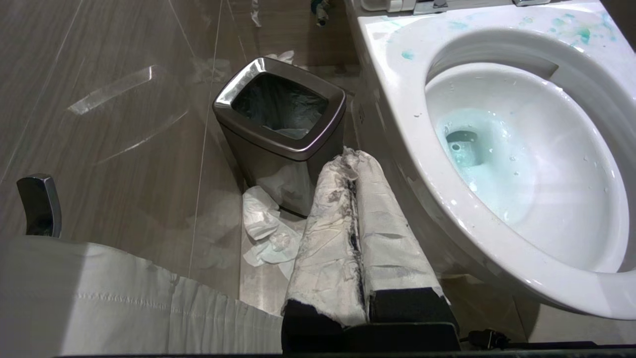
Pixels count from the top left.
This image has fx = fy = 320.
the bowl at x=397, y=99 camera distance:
18 inches.
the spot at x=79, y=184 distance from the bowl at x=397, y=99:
15 inches.
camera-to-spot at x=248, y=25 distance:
37 inches.
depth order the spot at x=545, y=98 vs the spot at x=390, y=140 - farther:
The spot at x=545, y=98.
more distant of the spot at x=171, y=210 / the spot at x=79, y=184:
The spot at x=171, y=210.
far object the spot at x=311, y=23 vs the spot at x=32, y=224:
The spot at x=311, y=23.
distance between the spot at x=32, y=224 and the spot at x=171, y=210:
10 inches.
